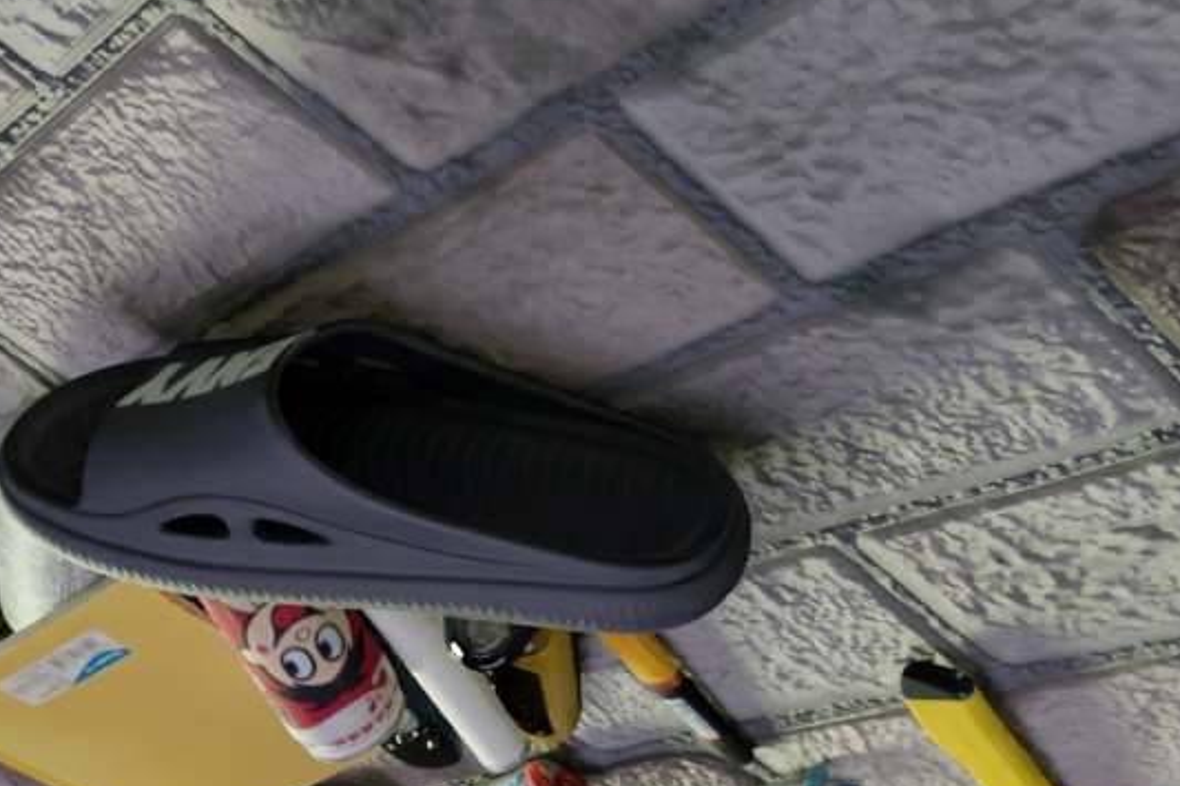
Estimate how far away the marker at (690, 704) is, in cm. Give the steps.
Edges: (626, 633), (749, 766)
Real span parallel to the image plane ≈ 7.7 cm
Span in pixels = √((749 − 626)² + (766 − 633)²) = 181 px
Focal length ≈ 2030 px
Distance from the camera = focal length × real span ÷ span in pixels = 2030 × 7.7 ÷ 181 = 86.4 cm
